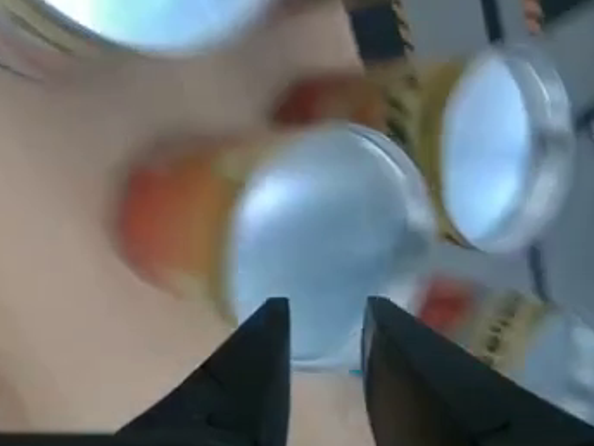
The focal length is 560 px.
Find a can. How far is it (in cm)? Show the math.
Position in the image: (287, 215)
Edge pixels: (226, 318), (340, 123)
Size in the image = sqrt((340 - 226)**2 + (318 - 123)**2) = 226 px
Physical size ~ 6.1 cm
Depth = focal length * physical size / size in the image = 560 * 6.1 / 226 = 15.1 cm
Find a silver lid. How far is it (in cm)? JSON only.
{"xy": [332, 239], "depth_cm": 14.9}
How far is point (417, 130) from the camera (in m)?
0.179
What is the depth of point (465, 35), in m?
1.673
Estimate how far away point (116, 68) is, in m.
0.205
